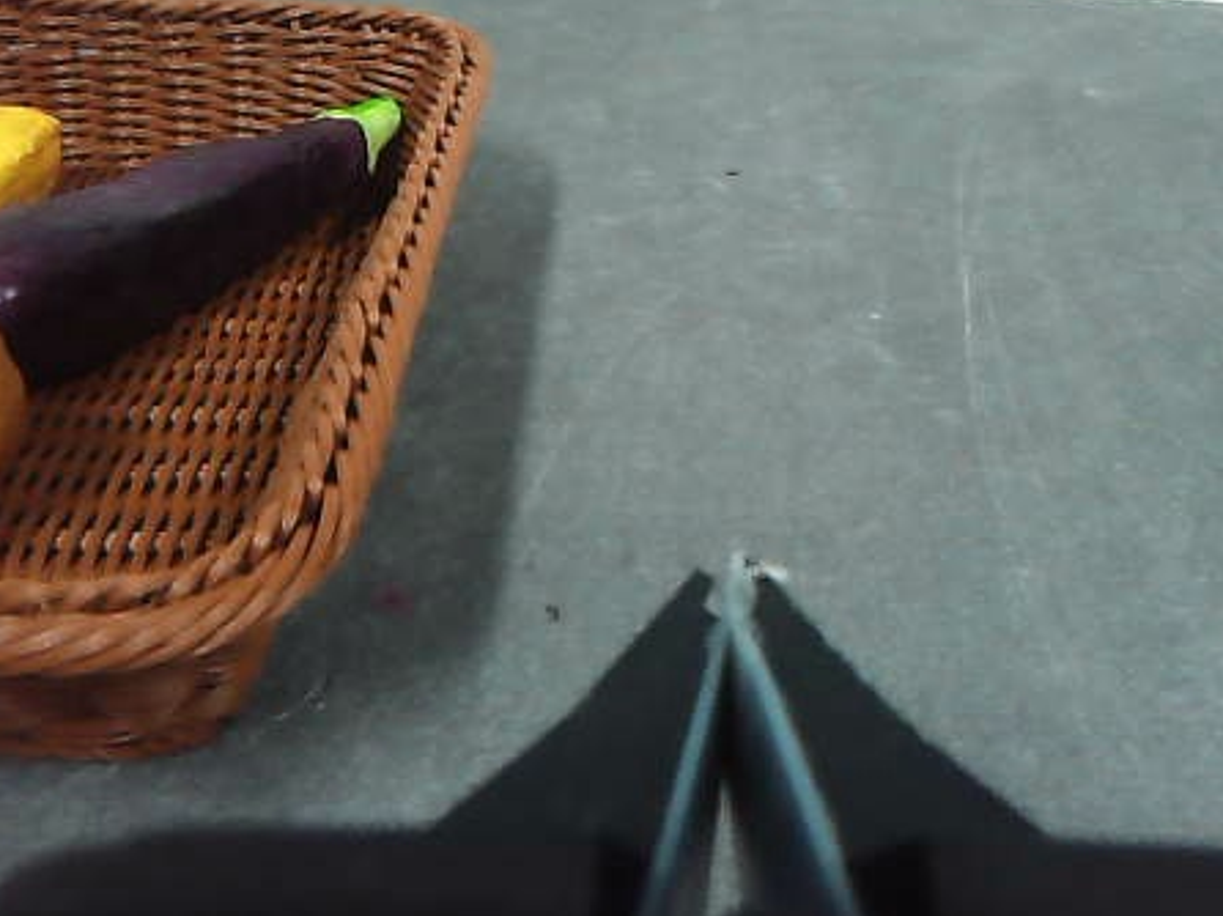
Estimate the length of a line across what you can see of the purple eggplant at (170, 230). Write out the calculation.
True size ≈ 4.0 cm
Endpoints: (148, 166), (197, 309)
Size in the image = sqrt((197 - 148)^2 + (309 - 166)^2) = 151 px
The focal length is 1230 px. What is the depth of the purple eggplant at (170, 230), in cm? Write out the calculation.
Distance from the camera = focal length * true size / size in the image = 1230 * 4.0 / 151 = 32.6 cm
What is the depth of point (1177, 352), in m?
0.41
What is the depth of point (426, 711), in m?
0.26
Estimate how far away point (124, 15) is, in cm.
39.5
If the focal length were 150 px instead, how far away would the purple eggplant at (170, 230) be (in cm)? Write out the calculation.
Distance from the camera = focal length * true size / size in the image = 150 * 4.0 / 151 = 4.0 cm
